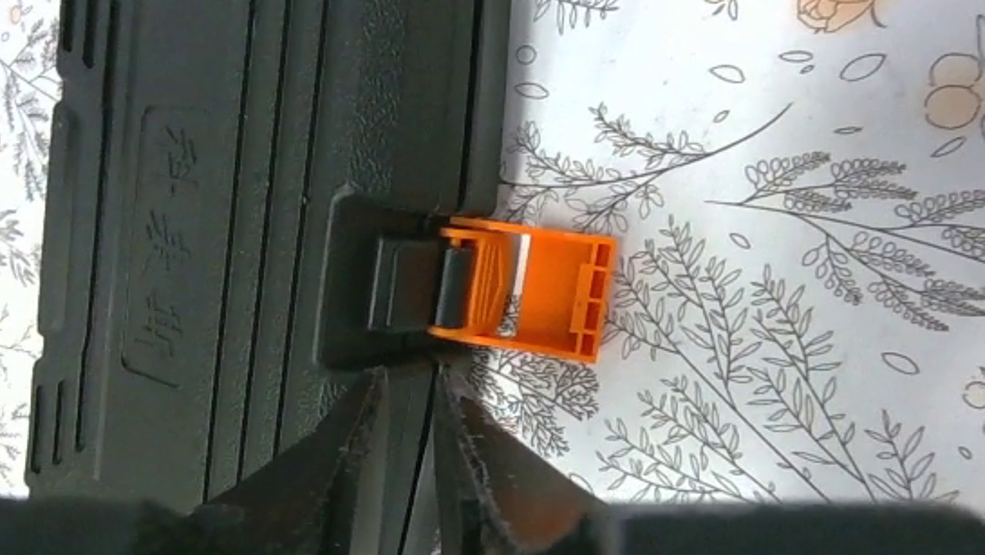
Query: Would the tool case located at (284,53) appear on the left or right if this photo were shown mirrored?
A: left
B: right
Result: B
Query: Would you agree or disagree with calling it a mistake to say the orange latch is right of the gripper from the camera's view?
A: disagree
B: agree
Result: A
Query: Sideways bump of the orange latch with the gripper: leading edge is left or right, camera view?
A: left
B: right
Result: B
